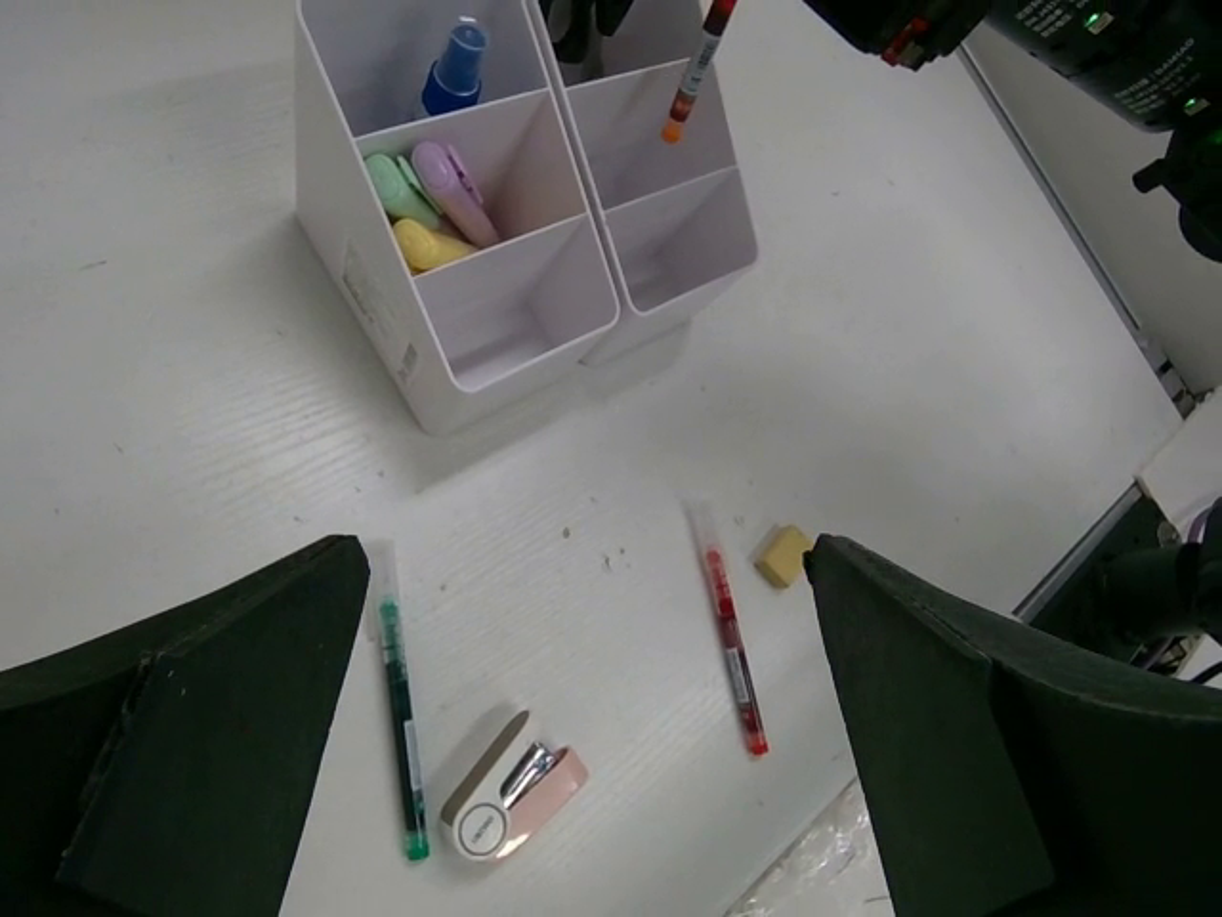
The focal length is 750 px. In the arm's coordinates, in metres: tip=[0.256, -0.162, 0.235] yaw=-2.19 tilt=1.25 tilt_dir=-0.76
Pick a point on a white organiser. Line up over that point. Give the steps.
White organiser: at (382, 316)
Where the gripper would land: (416, 650)
Gap right in the picture ≈ -0.033 m
Gap up in the picture ≈ 0.145 m
Picture right, in the arm's axes = (cos(yaw), sin(yaw)) = (cos(-2.19), sin(-2.19)) = (-0.580, -0.814)
Picture up, in the arm's axes = (-sin(yaw), cos(yaw)) = (0.814, -0.580)
Move = gap right * picture right + gap up * picture up = -0.033 * (-0.580, -0.814) + 0.145 * (0.814, -0.580) = (0.137, -0.057) m
Target = tip + move = (0.256, -0.162) + (0.137, -0.057) = (0.393, -0.219) m
Distance to move = sqrt(0.137^2 + (-0.057)^2) = 0.148 m
Lined up to begin with (within 0.02 m)? 0.148 >= 0.02, so no
